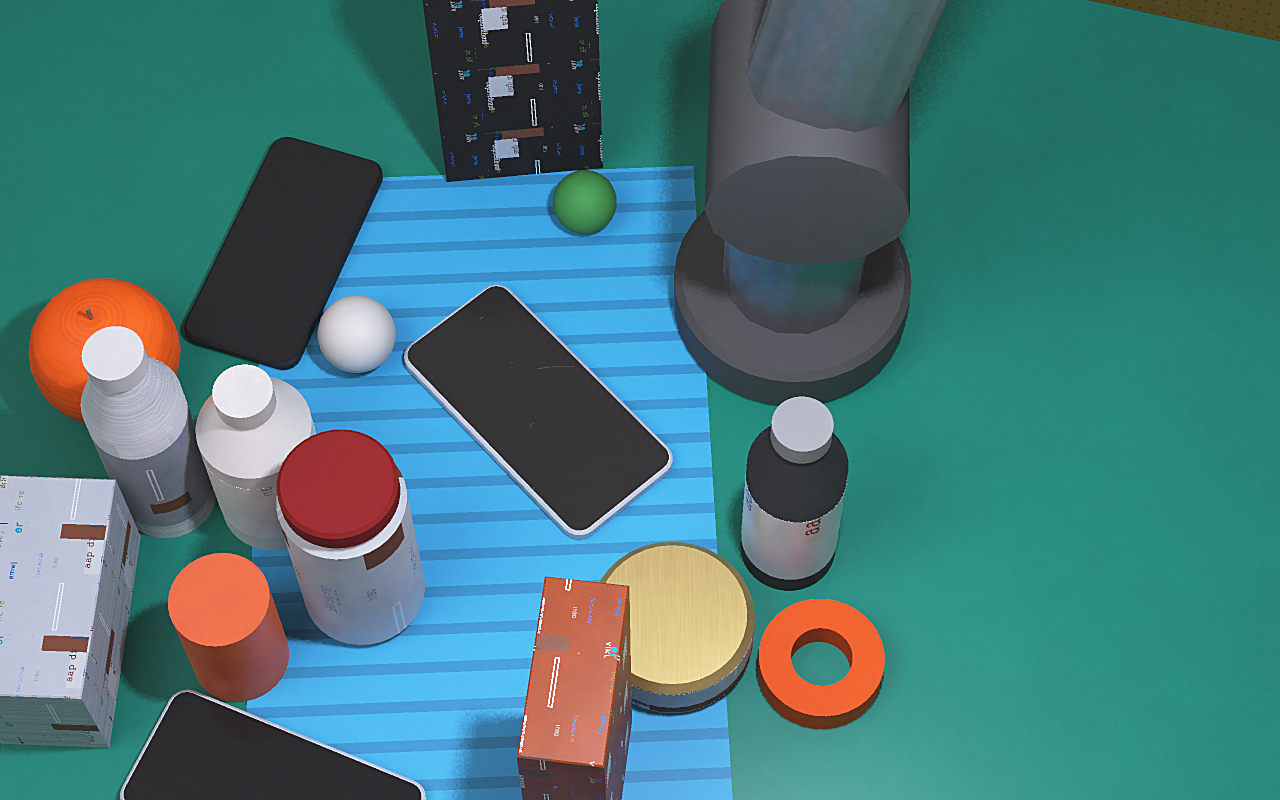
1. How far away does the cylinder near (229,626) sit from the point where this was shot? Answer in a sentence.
Relative to the camera, the cylinder near (229,626) sits at a depth of 4.0 ft.
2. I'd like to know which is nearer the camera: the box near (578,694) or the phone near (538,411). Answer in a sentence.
Of the phone near (538,411) and the box near (578,694), the one nearer the lens is the box.
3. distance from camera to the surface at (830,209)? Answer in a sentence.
Relative to the camera, the surface at (830,209) sits at a depth of 3.9 ft.
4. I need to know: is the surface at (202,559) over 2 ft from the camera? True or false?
True
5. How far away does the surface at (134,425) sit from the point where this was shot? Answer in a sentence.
The camera sees the surface at (134,425) at a depth of 4.0 ft.
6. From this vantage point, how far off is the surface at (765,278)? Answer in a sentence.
Seen from the camera, the surface at (765,278) lies at a depth of 4.3 ft.
